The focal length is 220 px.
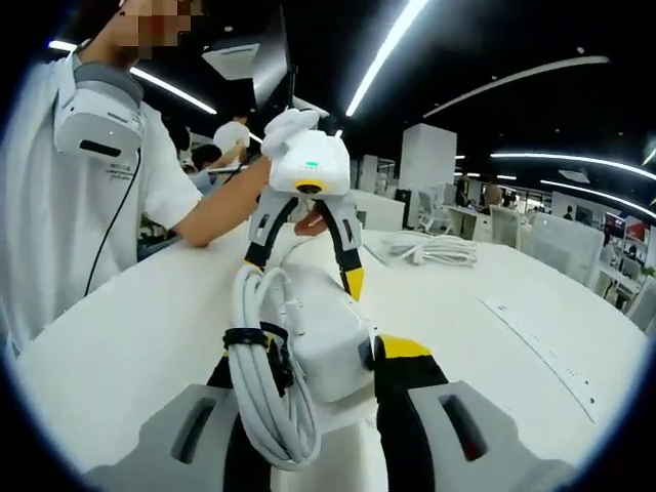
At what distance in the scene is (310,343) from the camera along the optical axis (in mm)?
90

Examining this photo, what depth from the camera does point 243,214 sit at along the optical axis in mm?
346

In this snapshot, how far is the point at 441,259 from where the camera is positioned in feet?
1.417

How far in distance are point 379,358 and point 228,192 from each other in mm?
337

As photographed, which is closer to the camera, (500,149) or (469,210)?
(469,210)

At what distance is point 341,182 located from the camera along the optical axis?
193mm

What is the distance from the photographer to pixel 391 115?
393.2cm

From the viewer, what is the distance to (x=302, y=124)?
0.188m

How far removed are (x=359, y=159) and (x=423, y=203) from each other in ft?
7.808

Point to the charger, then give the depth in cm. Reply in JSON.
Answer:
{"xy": [322, 329], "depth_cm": 9.8}

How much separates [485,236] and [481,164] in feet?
11.025

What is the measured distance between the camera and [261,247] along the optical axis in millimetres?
228

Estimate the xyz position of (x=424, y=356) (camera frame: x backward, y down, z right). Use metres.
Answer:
(-0.075, 0.046, 0.041)

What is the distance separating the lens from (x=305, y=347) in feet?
0.290

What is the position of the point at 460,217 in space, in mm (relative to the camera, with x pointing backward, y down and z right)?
(-2842, -442, 2037)

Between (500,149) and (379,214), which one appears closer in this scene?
(379,214)

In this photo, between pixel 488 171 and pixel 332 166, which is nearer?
pixel 332 166

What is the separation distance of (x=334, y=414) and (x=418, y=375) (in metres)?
0.084
